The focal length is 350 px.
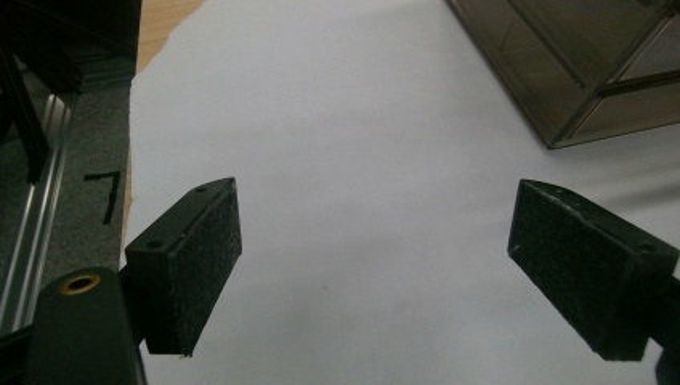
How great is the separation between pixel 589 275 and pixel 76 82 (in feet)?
4.62

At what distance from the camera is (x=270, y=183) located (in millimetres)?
164

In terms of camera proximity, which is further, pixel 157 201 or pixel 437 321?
pixel 157 201

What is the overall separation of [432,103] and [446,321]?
11.4 cm

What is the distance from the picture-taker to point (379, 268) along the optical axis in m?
0.14

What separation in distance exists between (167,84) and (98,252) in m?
0.82

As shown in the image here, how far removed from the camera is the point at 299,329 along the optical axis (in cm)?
13.2

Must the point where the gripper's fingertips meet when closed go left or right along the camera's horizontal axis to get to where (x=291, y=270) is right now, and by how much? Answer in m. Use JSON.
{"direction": "left", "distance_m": 0.030}

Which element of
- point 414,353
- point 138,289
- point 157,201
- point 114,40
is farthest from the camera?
point 114,40

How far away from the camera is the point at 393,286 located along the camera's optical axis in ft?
0.46

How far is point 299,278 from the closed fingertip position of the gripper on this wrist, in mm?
49

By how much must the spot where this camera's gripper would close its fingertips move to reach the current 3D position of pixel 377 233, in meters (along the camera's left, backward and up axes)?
(-0.006, -0.039, -0.011)

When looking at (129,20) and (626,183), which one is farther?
(129,20)

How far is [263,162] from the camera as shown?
0.557ft

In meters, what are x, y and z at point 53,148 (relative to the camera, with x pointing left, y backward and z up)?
(0.809, -0.978, 0.123)

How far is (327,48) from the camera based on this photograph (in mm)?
212

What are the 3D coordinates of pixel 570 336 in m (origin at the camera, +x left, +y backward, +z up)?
(-0.088, -0.130, -0.055)

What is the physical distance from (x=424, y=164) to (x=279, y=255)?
0.267ft

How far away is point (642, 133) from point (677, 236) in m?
0.06

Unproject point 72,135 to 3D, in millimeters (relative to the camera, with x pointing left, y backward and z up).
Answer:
(778, -1008, 165)

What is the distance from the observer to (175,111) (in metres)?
0.19

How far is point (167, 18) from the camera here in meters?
0.24

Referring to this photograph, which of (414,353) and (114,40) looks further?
(114,40)

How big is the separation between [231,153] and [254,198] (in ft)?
0.10

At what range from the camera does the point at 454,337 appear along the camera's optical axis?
0.13 meters

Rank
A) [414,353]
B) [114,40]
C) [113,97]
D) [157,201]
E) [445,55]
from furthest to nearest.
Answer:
[113,97]
[114,40]
[445,55]
[157,201]
[414,353]

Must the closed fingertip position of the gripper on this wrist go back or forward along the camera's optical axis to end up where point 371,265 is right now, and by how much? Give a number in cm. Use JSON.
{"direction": "forward", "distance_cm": 3.2}
